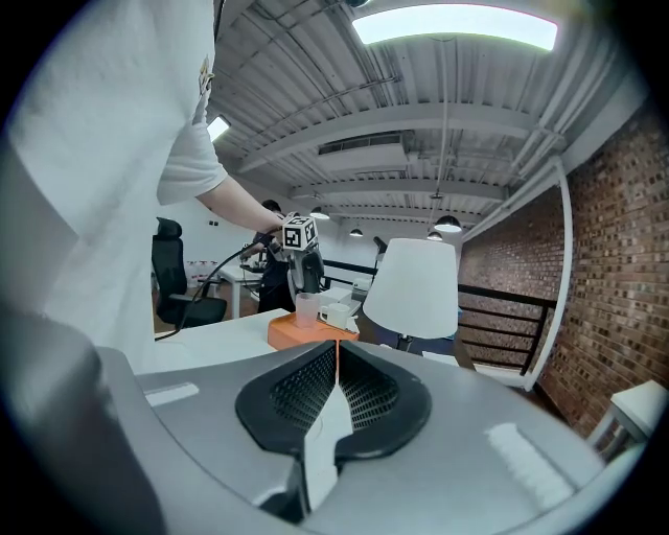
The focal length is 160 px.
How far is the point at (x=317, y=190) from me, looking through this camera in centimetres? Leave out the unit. 414
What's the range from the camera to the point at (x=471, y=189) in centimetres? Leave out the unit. 250
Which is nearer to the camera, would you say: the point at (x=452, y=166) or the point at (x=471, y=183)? point at (x=452, y=166)
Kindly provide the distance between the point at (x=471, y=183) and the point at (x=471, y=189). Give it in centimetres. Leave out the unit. 15
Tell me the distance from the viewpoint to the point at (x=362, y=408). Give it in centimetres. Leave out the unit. 7
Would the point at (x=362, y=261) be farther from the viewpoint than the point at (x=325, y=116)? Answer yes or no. yes
